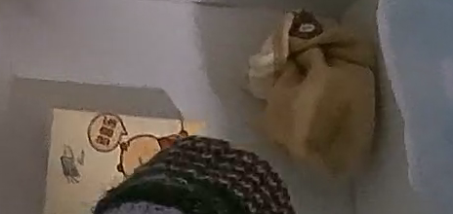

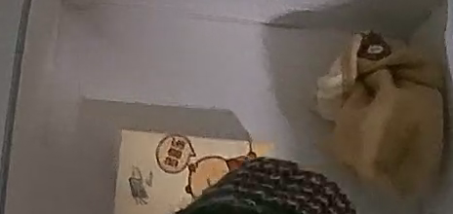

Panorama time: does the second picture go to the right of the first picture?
no

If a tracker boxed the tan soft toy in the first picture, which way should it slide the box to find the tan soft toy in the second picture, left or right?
right

